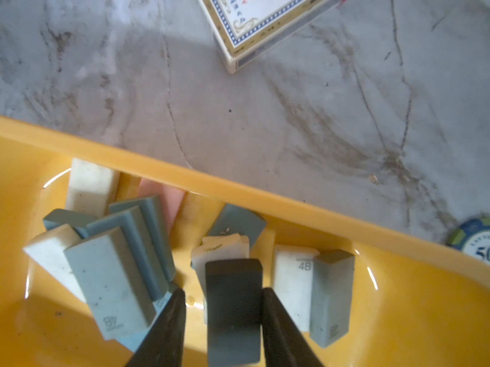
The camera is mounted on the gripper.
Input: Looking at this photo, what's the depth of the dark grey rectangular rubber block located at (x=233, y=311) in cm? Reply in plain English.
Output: Around 8.8 centimetres.
